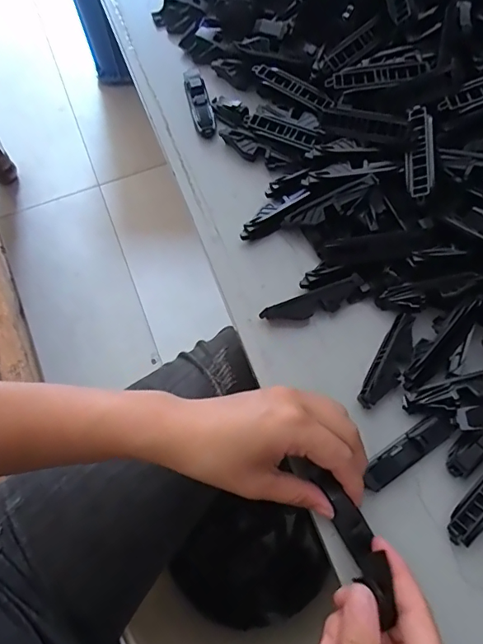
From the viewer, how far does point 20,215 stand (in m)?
1.097

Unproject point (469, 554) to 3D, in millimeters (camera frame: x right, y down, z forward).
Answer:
(149, 153, 307)

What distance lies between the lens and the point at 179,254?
1.017 m

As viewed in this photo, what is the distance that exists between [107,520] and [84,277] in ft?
2.270

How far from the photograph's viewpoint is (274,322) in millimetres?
365

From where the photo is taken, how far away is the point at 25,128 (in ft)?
4.409

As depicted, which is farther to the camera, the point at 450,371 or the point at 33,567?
the point at 33,567

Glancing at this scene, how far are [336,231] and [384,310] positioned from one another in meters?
0.072

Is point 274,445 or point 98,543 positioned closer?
point 274,445

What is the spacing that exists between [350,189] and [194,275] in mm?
699

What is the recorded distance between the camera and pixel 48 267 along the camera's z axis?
40.01 inches

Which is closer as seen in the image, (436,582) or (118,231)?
(436,582)

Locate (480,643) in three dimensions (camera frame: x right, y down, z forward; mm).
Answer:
(149, 202, 293)

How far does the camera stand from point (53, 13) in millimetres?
1232

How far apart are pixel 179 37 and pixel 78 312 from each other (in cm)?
65.6

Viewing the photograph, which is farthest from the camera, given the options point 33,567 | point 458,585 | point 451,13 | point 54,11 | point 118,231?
point 54,11

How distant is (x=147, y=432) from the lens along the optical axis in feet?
0.936

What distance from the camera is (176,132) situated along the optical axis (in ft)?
1.437

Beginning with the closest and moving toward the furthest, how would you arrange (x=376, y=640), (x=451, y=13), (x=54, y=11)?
(x=376, y=640)
(x=451, y=13)
(x=54, y=11)

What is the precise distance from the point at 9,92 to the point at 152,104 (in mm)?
1026

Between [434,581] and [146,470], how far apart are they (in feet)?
0.815

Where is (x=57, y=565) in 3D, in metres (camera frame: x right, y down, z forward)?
(-0.158, 0.209, 0.401)

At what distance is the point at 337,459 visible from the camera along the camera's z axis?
27.9cm
